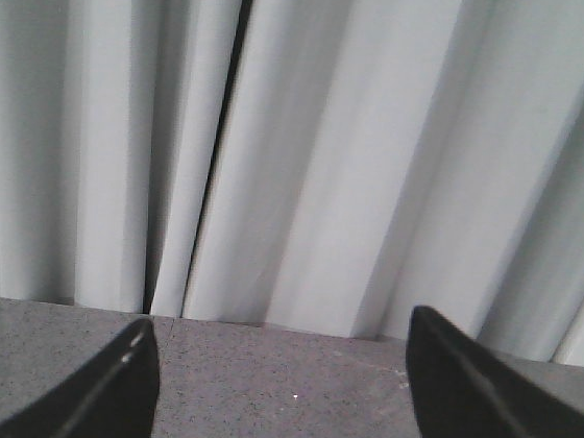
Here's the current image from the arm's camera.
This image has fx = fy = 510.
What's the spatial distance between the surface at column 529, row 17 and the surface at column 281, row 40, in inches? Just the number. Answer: 10.6
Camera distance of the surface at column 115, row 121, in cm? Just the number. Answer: 55.6
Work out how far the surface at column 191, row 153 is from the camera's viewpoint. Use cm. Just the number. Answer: 57.9
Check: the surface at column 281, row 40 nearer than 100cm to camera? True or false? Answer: true
